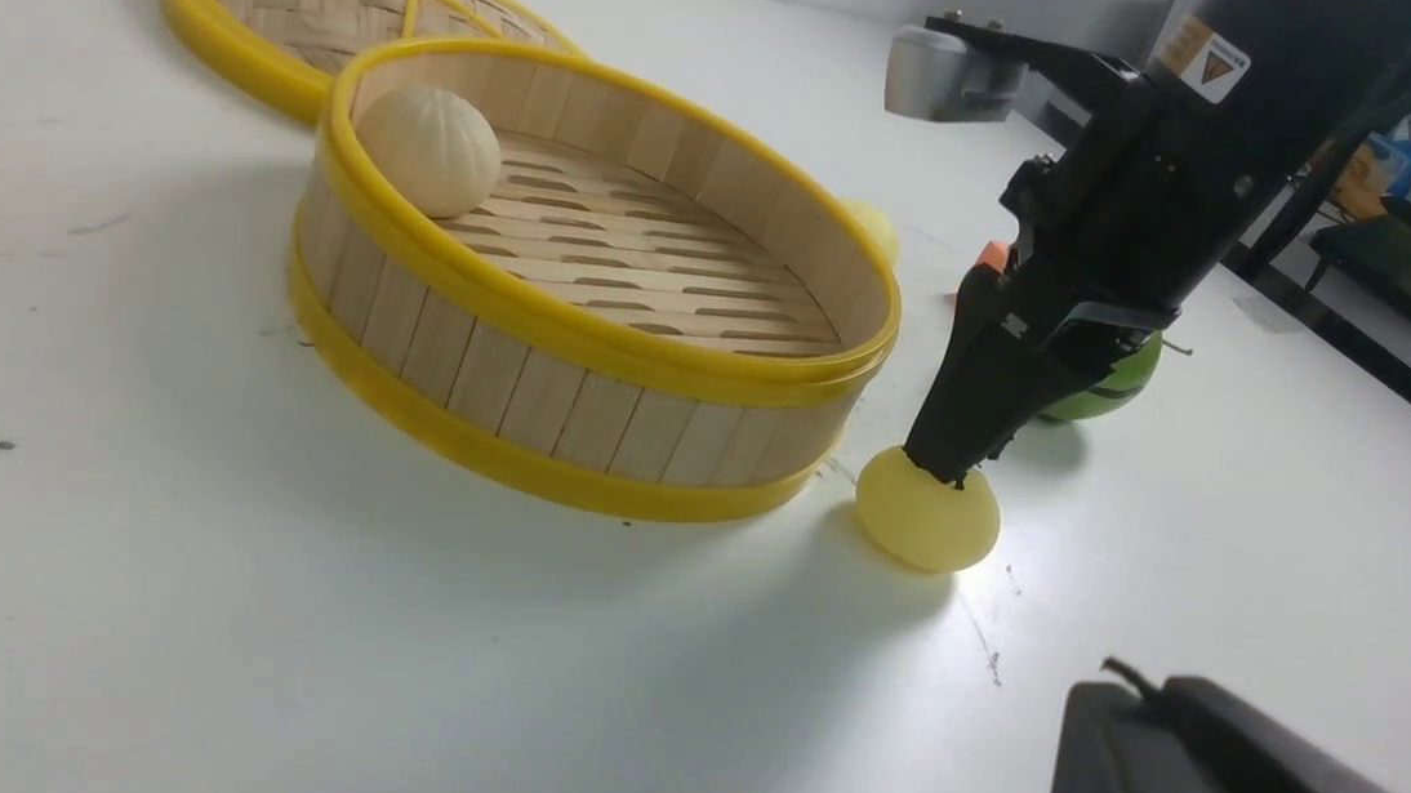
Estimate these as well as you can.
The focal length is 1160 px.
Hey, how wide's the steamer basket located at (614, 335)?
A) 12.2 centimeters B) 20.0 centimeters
B)
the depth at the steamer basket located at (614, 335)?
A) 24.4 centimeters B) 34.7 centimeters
B)
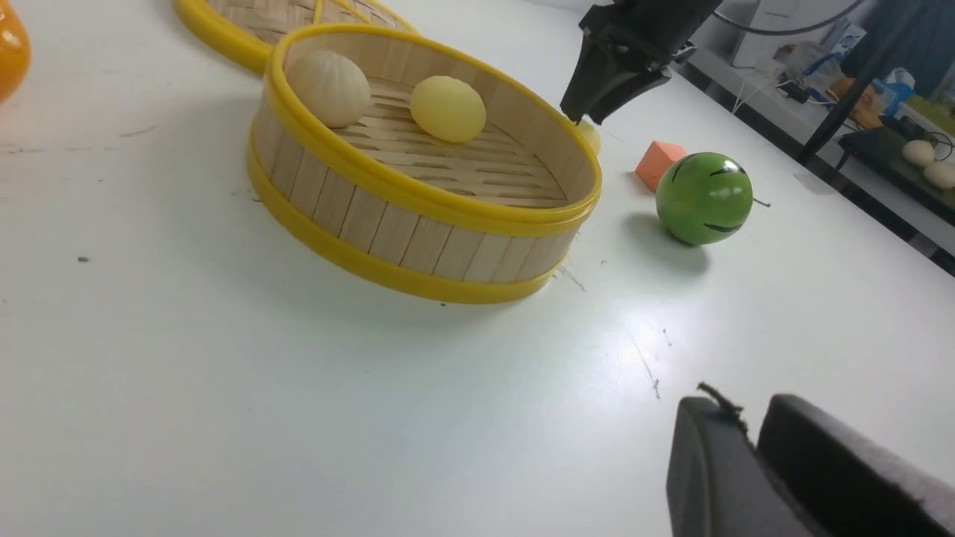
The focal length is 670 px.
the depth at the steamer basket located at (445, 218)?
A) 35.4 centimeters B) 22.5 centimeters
A)
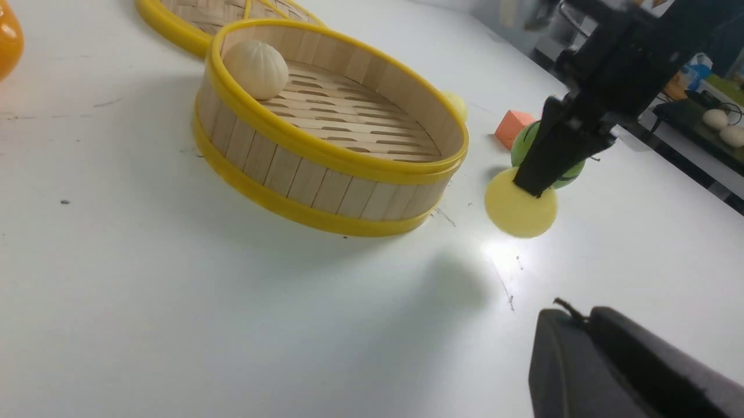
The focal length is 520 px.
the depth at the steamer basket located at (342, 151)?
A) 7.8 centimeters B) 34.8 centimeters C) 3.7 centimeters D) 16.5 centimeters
B)
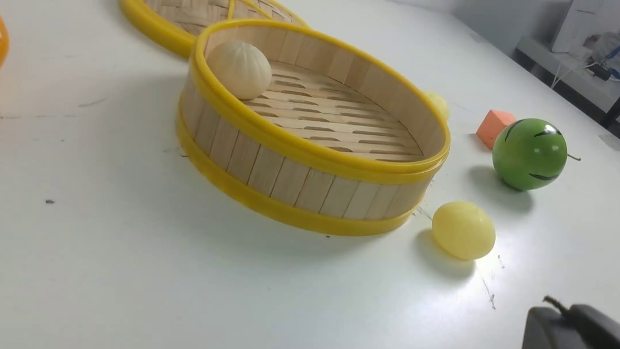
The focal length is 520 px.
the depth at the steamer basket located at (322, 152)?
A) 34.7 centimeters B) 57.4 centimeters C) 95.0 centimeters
A)
